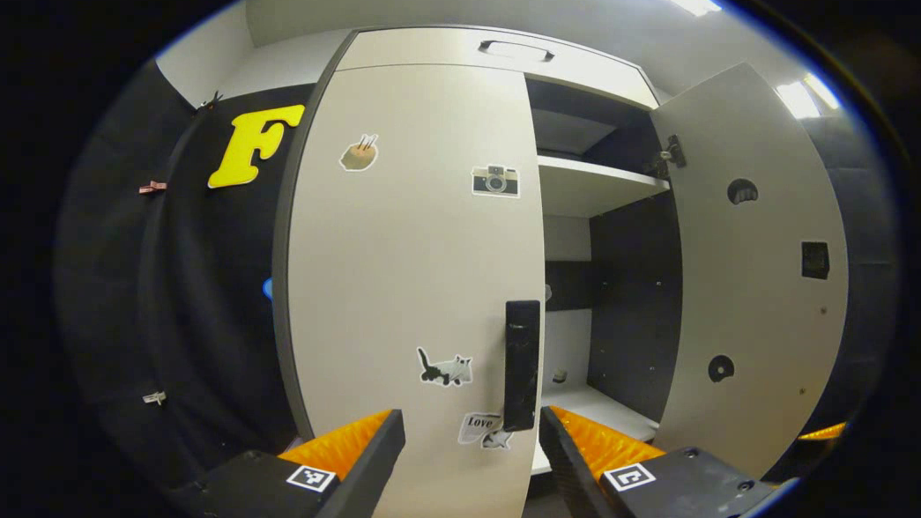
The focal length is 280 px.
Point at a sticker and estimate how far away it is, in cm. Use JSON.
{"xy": [442, 373], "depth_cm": 25.2}
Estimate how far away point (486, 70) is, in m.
0.272
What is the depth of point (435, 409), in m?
0.251
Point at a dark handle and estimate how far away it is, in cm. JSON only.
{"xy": [521, 316], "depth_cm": 22.7}
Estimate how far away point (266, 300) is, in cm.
57.5
